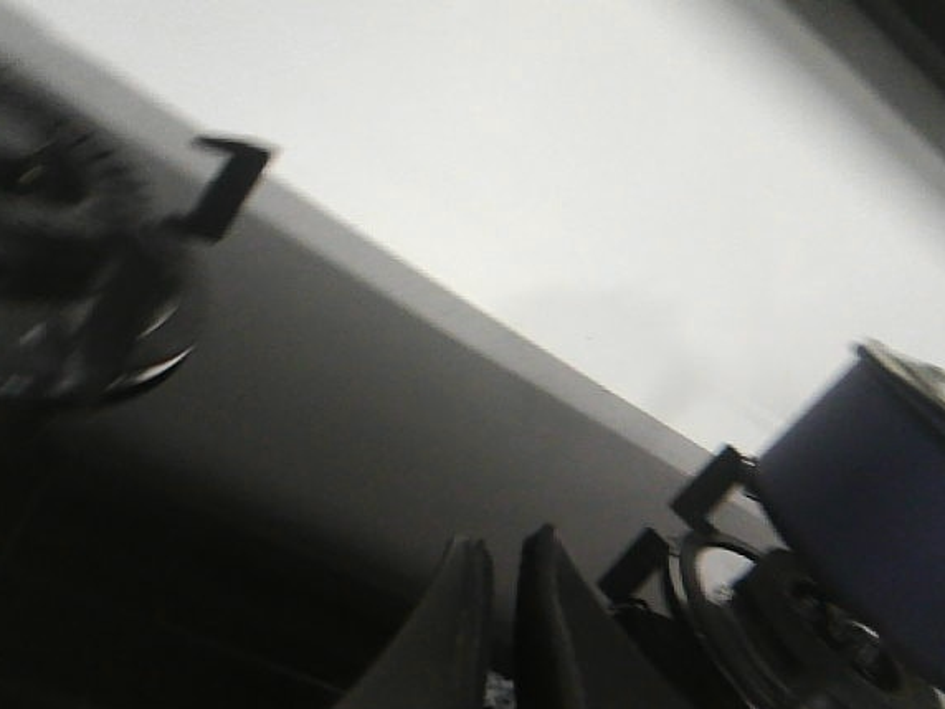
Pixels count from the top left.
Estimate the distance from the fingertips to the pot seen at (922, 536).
27.9 centimetres
